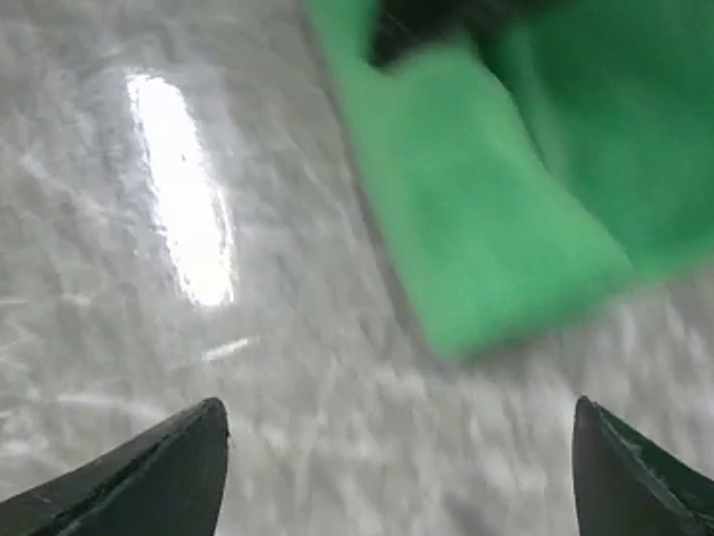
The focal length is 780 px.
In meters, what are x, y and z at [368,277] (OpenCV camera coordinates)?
(0.005, 0.004, 0.283)

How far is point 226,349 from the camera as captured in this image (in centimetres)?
28.6

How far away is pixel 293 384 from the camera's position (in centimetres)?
28.3

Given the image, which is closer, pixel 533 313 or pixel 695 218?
pixel 533 313

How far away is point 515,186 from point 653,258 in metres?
0.077

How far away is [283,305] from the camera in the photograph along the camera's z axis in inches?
11.23

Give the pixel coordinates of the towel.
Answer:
(548, 151)

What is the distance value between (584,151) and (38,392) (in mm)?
215

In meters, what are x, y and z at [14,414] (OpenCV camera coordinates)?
(-0.125, 0.054, 0.292)

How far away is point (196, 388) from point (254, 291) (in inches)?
1.61

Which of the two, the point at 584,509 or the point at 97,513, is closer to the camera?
the point at 97,513

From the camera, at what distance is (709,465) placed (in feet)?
0.875

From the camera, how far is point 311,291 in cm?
28.5

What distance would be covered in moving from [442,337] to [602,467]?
11.1 centimetres

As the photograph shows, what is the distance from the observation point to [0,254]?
296 millimetres

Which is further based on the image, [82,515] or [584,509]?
[584,509]

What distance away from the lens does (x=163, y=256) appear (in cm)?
29.1

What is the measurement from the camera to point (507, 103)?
0.239 m
